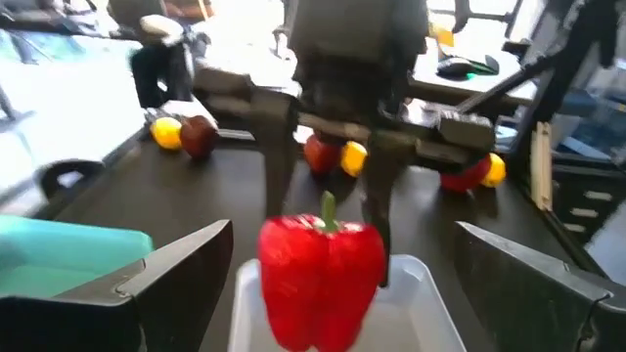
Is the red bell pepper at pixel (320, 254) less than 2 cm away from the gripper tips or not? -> No
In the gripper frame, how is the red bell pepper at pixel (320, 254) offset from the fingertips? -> Left by 0.8 cm / down by 2.1 cm / forward by 2.0 cm
